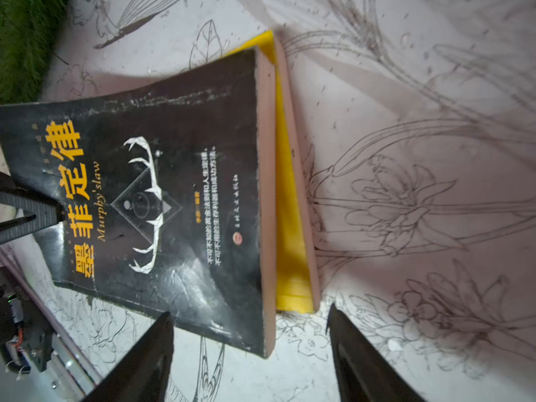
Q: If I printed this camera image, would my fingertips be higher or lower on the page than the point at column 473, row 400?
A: Higher.
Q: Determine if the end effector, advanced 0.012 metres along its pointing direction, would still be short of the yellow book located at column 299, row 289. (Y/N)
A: Y.
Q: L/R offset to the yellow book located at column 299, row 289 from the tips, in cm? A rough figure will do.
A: 3 centimetres to the right.
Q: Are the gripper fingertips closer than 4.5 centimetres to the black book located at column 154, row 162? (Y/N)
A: N.
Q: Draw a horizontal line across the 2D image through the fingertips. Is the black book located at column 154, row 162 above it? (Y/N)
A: Y.
